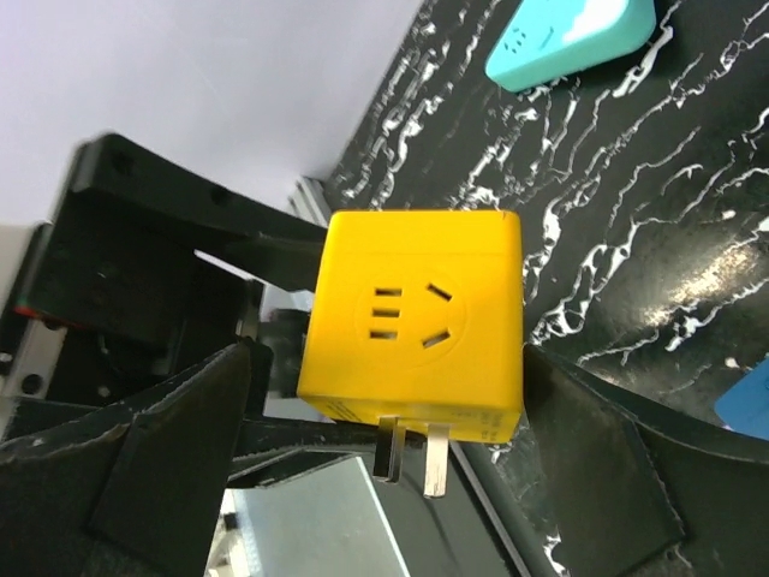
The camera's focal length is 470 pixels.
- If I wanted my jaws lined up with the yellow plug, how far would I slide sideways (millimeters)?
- 8 mm to the right
